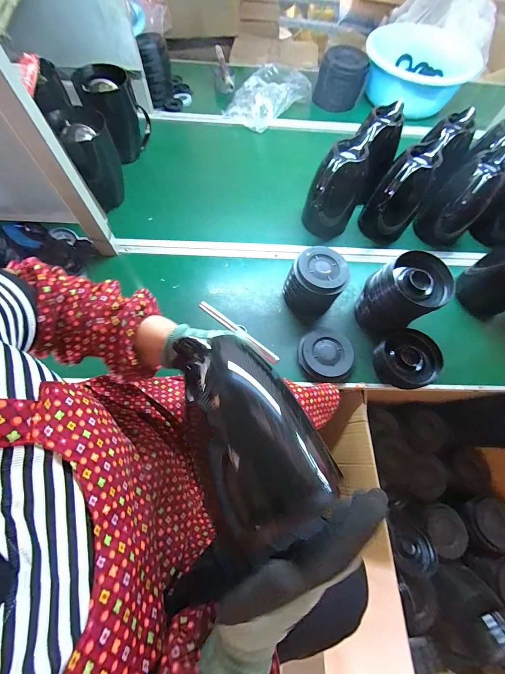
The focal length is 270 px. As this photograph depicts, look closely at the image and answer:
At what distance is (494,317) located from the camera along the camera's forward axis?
67.5 centimetres

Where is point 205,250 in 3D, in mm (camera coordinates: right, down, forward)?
(-123, -226, 701)

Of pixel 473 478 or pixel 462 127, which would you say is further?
pixel 473 478

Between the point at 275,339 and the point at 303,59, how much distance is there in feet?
5.14

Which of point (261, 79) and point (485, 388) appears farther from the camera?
point (261, 79)

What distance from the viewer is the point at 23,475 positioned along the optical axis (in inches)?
7.89

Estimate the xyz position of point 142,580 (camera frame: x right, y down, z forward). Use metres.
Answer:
(-0.102, 0.226, 0.249)

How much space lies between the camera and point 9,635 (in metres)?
0.16

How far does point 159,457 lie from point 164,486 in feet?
0.12

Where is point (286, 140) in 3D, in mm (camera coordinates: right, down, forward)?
(113, -652, 891)

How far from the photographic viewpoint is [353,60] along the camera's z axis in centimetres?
82.4

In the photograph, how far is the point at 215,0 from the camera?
3.947 feet

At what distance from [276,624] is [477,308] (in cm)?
76.1

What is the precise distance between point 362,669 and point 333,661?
58 millimetres

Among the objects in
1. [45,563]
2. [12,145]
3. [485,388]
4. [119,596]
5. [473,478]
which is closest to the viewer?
[45,563]

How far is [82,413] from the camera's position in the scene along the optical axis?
0.26 m

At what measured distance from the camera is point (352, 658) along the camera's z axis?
51.3 cm

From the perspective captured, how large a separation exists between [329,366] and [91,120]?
75.0 cm

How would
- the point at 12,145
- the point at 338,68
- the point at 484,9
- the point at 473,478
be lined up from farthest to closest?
1. the point at 484,9
2. the point at 338,68
3. the point at 473,478
4. the point at 12,145

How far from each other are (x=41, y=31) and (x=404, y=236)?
113.5cm

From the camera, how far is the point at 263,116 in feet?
2.83

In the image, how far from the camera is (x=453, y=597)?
62.2 cm

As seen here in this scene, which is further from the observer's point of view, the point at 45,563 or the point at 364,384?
the point at 364,384
